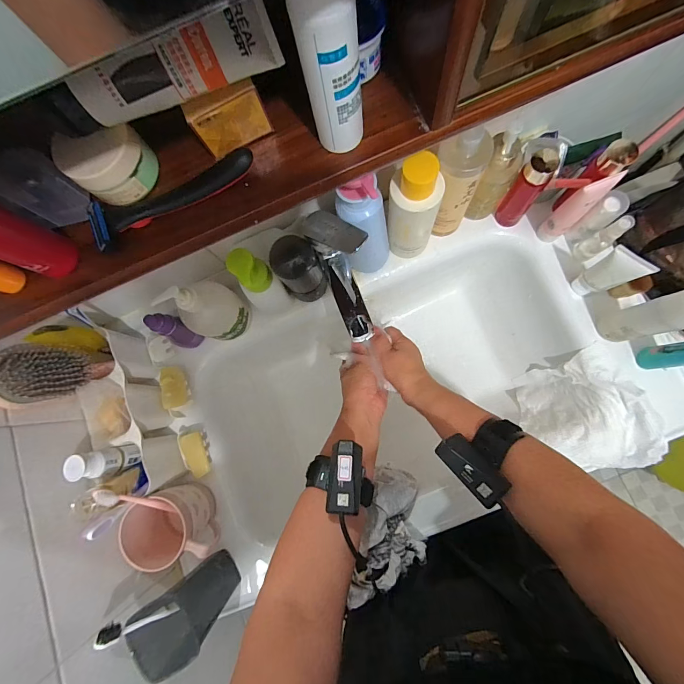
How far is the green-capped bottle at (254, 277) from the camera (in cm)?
48.9
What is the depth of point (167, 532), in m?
0.445
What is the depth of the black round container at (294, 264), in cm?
49.1
